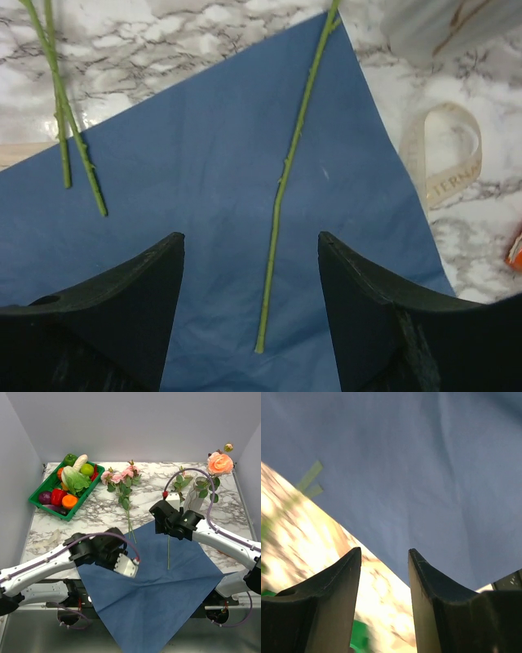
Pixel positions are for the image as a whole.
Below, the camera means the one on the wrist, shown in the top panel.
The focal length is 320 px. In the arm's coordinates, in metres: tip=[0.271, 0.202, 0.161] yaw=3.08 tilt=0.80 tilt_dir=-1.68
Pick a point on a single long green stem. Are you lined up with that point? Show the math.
Single long green stem: at (285, 176)
Where the gripper would land if lowered straight down: (249, 207)
Error right in the image: about 0.033 m
Error up in the image: about 0.028 m
Image right, in the arm's axes = (cos(yaw), sin(yaw)) = (cos(3.08), sin(3.08)) = (-0.998, 0.062)
Image up, in the arm's axes = (-sin(yaw), cos(yaw)) = (-0.062, -0.998)
Move = error right * image right + error up * image up = 0.033 * (-0.998, 0.062) + 0.028 * (-0.062, -0.998) = (-0.035, -0.026) m
New position = tip + move = (0.271, 0.202) + (-0.035, -0.026) = (0.236, 0.176) m
Length of the move = sqrt((-0.035)^2 + (-0.026)^2) = 0.044 m
Lined up (within 0.02 m)? 0.044 >= 0.02, so no
